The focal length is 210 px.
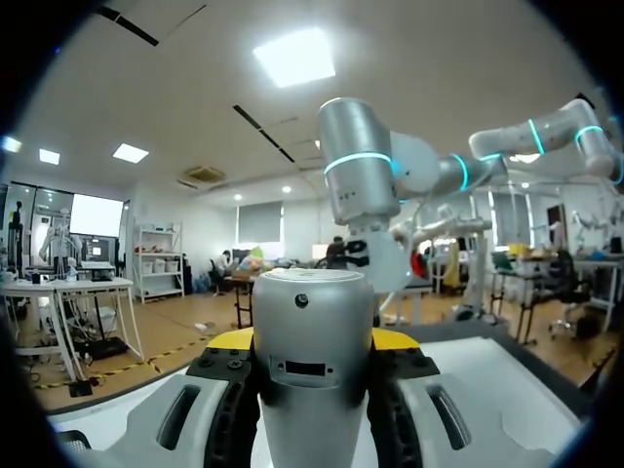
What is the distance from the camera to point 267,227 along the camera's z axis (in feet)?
17.072

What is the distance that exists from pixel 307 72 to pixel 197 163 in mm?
2689

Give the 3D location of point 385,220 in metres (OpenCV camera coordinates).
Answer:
(0.090, -0.026, 0.260)

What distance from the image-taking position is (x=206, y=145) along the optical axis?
2623 millimetres

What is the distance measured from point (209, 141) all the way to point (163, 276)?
318.6 centimetres

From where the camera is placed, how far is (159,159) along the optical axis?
264.6cm

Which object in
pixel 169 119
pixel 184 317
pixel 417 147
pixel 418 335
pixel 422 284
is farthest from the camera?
pixel 184 317

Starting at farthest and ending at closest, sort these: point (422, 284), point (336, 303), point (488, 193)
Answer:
point (488, 193), point (422, 284), point (336, 303)

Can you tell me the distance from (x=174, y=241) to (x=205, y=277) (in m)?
1.278

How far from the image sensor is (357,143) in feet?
0.806

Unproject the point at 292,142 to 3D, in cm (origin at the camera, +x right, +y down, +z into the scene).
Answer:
(-37.4, -148.6, 286.9)

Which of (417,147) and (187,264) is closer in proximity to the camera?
(417,147)

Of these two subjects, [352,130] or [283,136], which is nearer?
[352,130]

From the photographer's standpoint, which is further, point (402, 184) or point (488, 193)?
point (488, 193)

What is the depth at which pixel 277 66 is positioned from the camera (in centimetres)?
130.6

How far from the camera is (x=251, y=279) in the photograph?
1886 millimetres

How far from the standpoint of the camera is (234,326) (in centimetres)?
231.4

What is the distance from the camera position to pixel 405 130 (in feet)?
7.898

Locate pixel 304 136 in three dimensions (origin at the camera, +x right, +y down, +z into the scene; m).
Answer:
(-0.173, -1.503, 2.689)

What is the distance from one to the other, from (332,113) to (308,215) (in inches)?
191.15

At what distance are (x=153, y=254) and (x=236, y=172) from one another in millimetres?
2452

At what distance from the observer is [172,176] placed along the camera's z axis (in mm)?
3445

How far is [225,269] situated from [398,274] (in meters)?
5.399
